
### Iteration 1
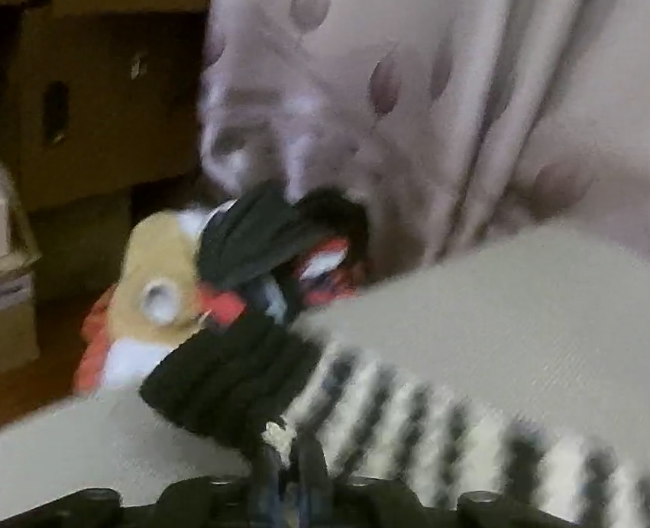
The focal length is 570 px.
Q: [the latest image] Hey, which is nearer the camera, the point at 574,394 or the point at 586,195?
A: The point at 574,394.

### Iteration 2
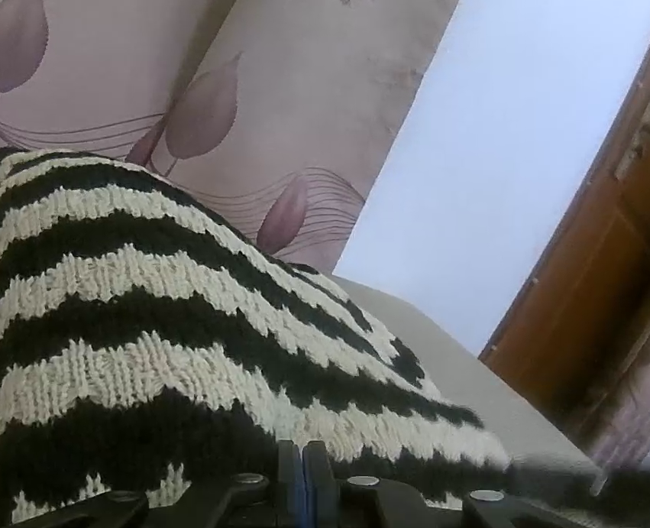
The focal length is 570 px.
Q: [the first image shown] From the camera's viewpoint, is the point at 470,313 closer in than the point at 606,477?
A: No.

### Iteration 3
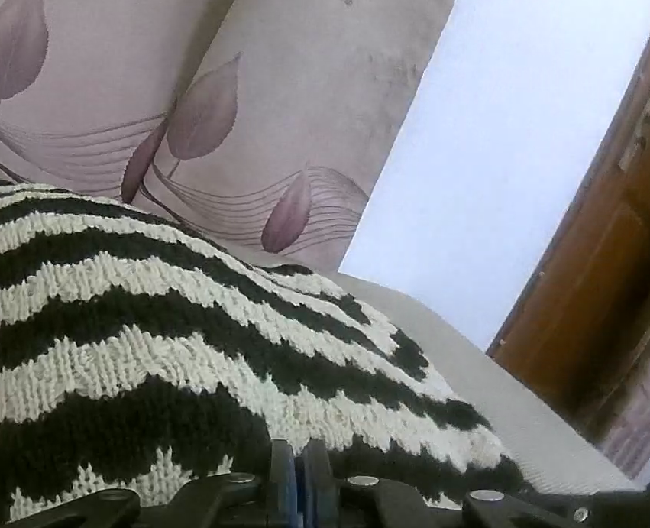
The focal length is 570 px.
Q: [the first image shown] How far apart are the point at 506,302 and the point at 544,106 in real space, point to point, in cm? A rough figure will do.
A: Roughly 26 cm.
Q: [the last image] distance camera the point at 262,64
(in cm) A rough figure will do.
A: Roughly 42 cm.
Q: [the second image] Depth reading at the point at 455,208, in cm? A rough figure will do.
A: Roughly 69 cm.
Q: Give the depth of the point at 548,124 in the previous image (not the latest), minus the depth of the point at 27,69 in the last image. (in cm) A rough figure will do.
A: 36 cm.
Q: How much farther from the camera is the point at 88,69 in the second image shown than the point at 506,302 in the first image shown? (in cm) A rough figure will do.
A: 6 cm.
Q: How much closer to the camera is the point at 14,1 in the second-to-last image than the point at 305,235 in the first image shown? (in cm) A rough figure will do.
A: 40 cm.
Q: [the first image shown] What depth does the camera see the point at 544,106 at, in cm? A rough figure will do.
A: Roughly 49 cm.
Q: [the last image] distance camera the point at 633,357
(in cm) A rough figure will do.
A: Roughly 107 cm.
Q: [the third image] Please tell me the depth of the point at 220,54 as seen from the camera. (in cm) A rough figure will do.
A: Roughly 41 cm.
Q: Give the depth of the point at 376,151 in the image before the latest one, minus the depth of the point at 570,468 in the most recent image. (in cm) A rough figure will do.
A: 16 cm.
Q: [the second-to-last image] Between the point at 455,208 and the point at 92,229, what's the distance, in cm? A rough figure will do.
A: Roughly 59 cm.
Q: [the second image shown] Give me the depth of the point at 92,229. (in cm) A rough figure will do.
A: Roughly 15 cm.
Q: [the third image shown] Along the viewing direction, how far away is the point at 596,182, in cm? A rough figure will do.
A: Roughly 84 cm.
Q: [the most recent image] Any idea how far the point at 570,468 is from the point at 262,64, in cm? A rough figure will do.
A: Roughly 40 cm.
